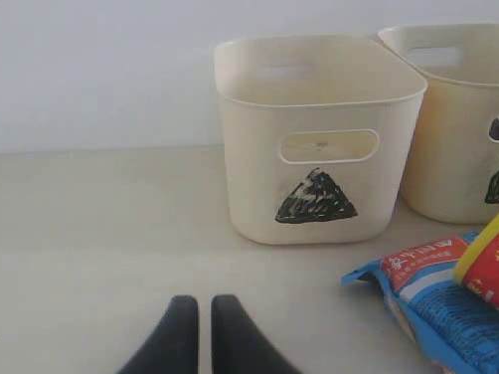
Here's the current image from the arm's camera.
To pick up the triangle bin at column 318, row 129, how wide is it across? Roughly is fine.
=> roughly 16 centimetres
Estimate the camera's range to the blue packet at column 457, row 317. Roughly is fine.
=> roughly 31 centimetres
